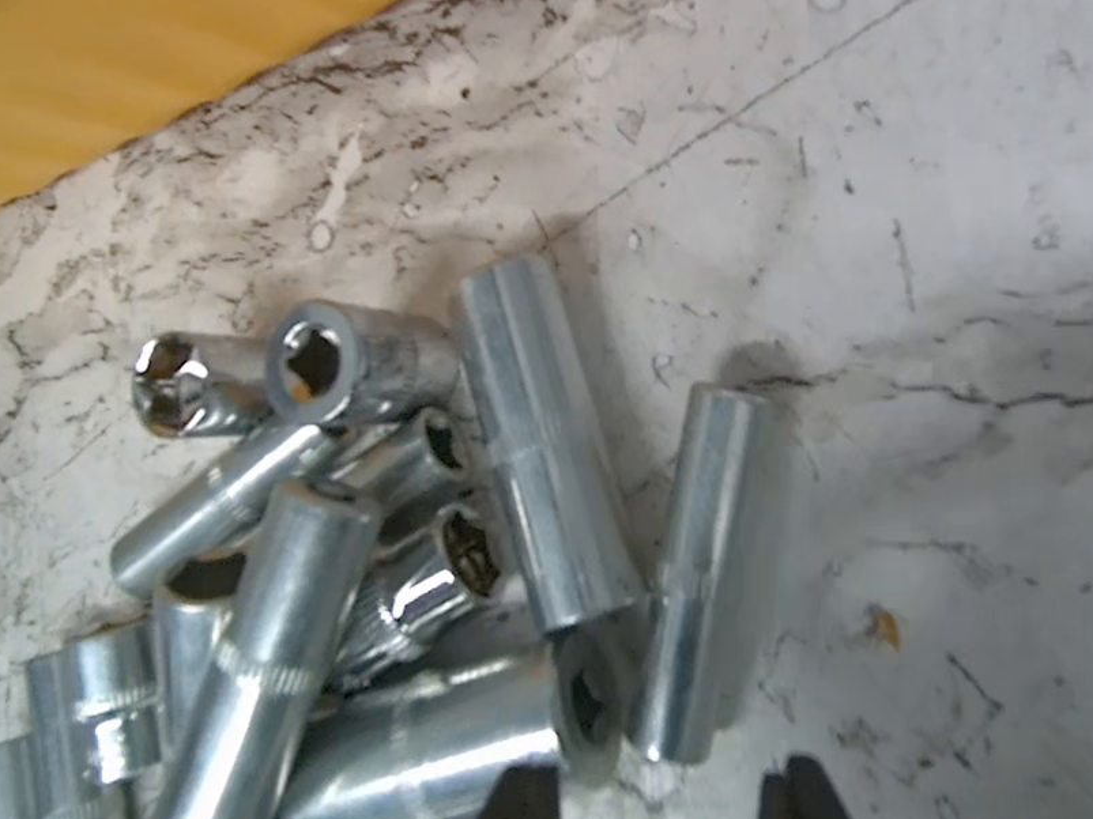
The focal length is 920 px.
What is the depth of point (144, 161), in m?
0.175
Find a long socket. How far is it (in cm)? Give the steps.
Location: (396, 772)
Edges: (281, 801), (623, 691)
Span in the image = √((623 − 281)² + (801 − 691)²) = 359 px
Actual span ≈ 5.1 cm
Depth = focal length × actual span ÷ span in the image = 920 × 5.1 ÷ 359 = 13.1 cm
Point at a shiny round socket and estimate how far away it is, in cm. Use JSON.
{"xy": [351, 363], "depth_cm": 12.6}
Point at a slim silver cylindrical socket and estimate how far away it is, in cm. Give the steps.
Location: (523, 363)
Edges: (489, 457), (598, 427)
Span in the image = √((598 − 489)² + (457 − 427)²) = 113 px
Actual span ≈ 1.6 cm
Depth = focal length × actual span ÷ span in the image = 920 × 1.6 ÷ 113 = 13.0 cm
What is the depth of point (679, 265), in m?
0.138
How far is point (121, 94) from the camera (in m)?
0.147
